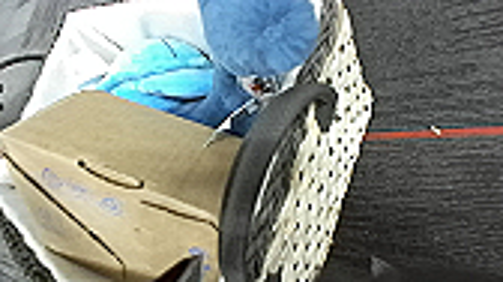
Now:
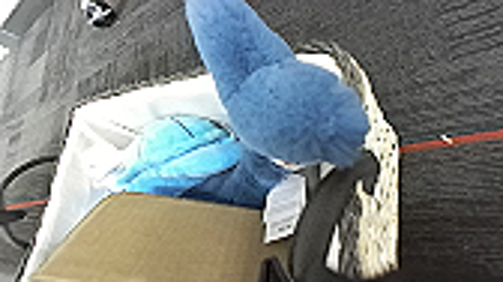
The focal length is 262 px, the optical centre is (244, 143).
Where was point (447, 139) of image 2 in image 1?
[436, 130]
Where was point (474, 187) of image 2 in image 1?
[456, 181]
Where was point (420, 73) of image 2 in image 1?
[420, 62]
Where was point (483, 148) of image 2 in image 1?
[470, 143]
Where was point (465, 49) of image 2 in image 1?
[469, 44]
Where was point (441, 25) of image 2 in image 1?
[449, 17]
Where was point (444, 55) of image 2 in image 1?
[447, 47]
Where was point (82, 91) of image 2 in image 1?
hidden
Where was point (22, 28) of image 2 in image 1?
out of view
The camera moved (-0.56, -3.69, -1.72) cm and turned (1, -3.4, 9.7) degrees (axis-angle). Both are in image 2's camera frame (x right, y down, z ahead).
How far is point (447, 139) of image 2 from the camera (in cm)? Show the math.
In image 1: (436, 130)
Lens distortion: small
Without the rotation = (436, 130) rotated by (-1, 3.4, -9.7) degrees = (456, 99)
Parallax in y = 99 − 139 = -40 px
Pixels from centre = 99 − 143 = -44 px
Depth = (focal length × move down − pixels from centre × move ahead) ÷ parallax = (262 × (-3.69) − (-44) × (-1.72)) ÷ (-40) = (-966.78 − 75.68) ÷ (-40) = -1042.46 ÷ (-40) = 26.1 cm
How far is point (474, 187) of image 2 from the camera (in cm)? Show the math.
In image 1: (456, 181)
Lens distortion: small
Without the rotation = (456, 181) rotated by (-1, 3.4, -9.7) degrees = (487, 148)
Parallax in y = 148 − 187 = -39 px
Pixels from centre = 148 − 143 = 5 px
Depth = (focal length × move down − pixels from centre × move ahead) ÷ parallax = (262 × (-3.69) − 5 × (-1.72)) ÷ (-39) = (-966.78 − (-8.6)) ÷ (-39) = -958.18 ÷ (-39) = 24.6 cm
